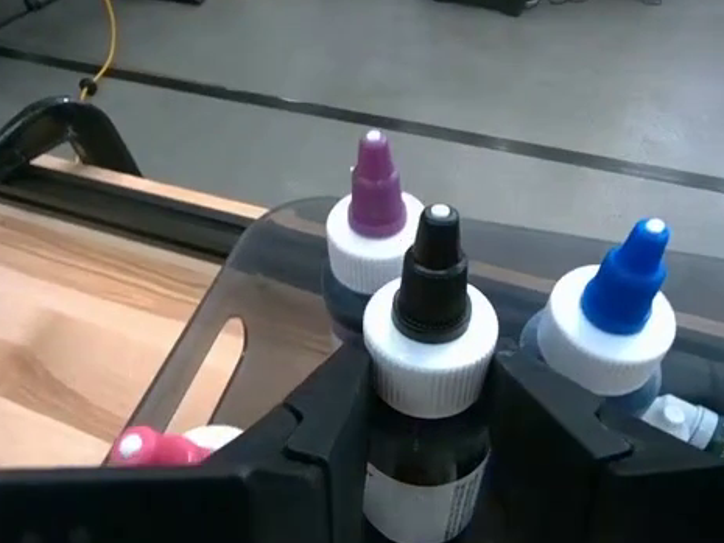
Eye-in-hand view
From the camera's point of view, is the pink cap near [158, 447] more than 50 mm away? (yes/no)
Yes.
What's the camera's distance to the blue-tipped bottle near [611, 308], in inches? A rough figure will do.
4
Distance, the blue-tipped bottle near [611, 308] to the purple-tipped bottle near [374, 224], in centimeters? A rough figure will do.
6
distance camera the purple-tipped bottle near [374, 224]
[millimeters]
121
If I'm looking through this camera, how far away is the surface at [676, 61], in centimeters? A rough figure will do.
193
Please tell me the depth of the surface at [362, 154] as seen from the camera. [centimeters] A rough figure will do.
11
